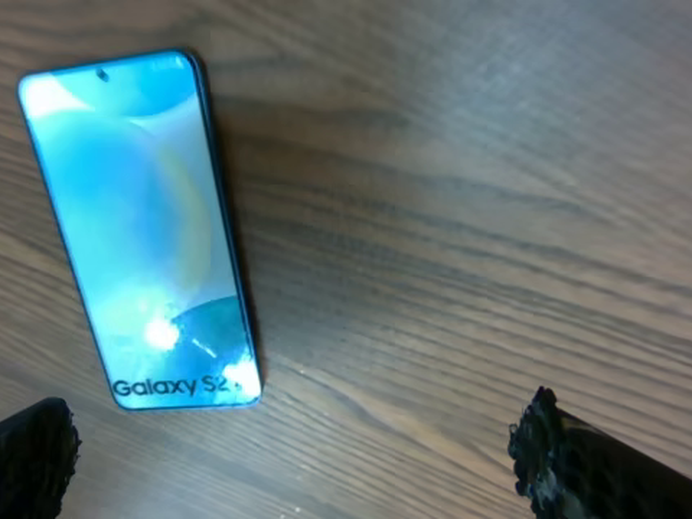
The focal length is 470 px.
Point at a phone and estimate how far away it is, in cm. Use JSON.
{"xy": [116, 110], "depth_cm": 18.0}
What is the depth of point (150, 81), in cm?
17.5
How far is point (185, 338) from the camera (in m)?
0.213
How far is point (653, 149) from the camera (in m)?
0.178
